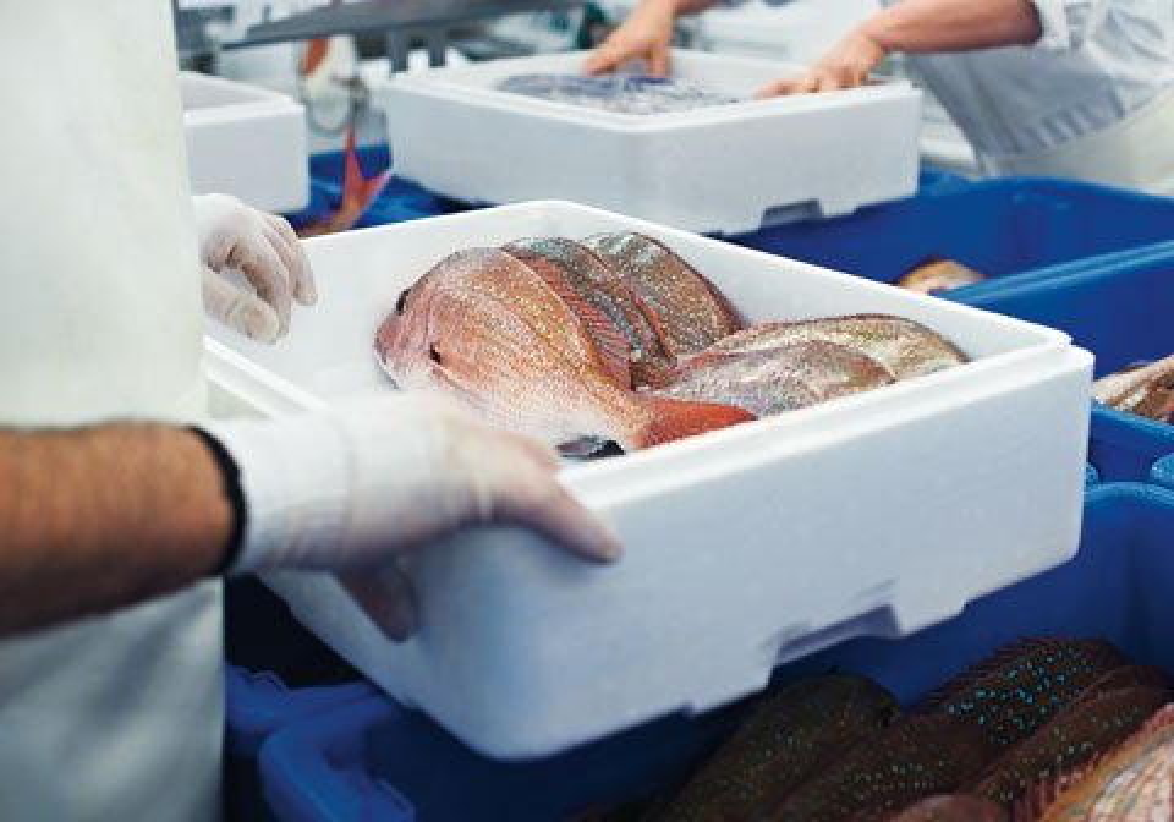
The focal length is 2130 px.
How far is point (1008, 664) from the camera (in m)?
1.644
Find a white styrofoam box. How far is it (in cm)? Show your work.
Location: (693, 502)
Opposite edges: (275, 576), (1082, 480)
Size in pixels = √((1082 − 275)² + (576 − 480)²) = 813 px
Physical size ≈ 53.4 cm
Depth = focal length × physical size / size in pixels = 2130 × 53.4 / 813 = 139.9 cm
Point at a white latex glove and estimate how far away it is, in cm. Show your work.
Location: (390, 492)
Opposite edges: (243, 488), (615, 536)
Size in pixels = √((615 − 243)² + (536 − 488)²) = 375 px
Physical size ≈ 22.8 cm
Depth = focal length × physical size / size in pixels = 2130 × 22.8 / 375 = 129.5 cm
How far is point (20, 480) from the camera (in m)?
1.226
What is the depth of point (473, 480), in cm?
129.4
